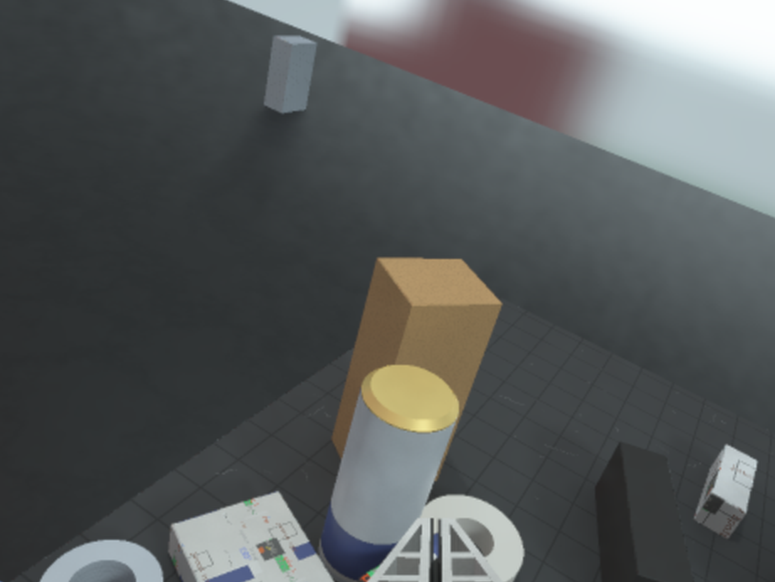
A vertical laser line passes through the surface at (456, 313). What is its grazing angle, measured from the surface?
1°
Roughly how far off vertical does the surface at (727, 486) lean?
90°
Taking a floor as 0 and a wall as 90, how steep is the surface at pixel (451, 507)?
0°
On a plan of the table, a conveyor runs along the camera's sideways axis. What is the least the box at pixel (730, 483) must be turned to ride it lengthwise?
56°
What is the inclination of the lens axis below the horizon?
29°
